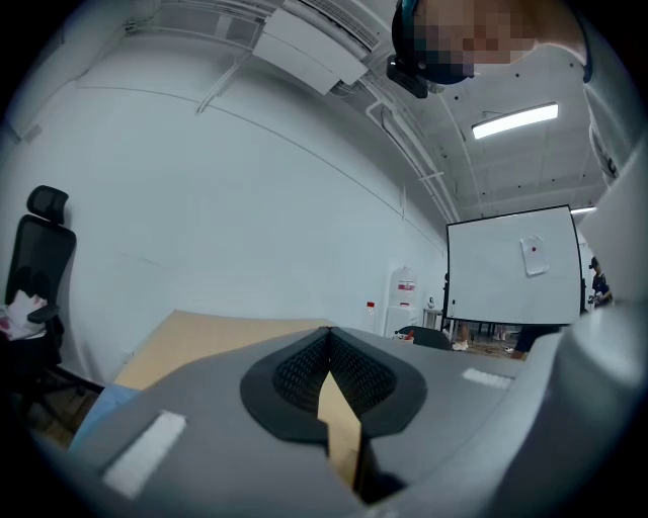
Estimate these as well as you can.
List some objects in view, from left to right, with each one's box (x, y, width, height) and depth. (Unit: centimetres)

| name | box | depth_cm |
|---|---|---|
| bottle with red cap | [361, 301, 15, 33] | 59.1 |
| black chair | [399, 326, 53, 24] | 84.9 |

